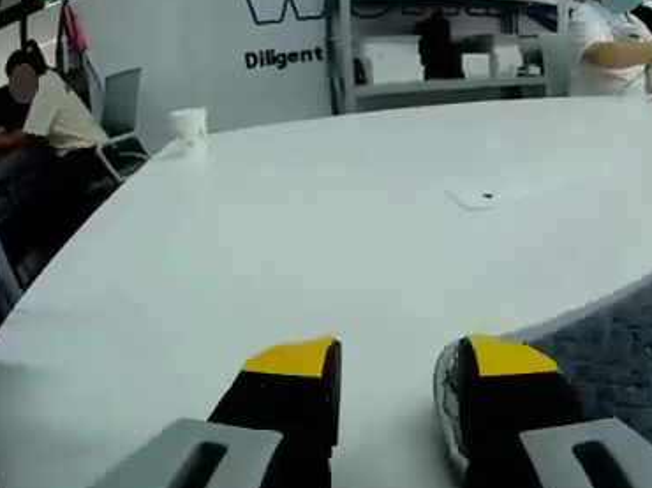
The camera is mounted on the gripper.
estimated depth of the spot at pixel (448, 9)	2.23 metres
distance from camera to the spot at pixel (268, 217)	0.38 metres
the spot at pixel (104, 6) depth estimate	1.71 metres
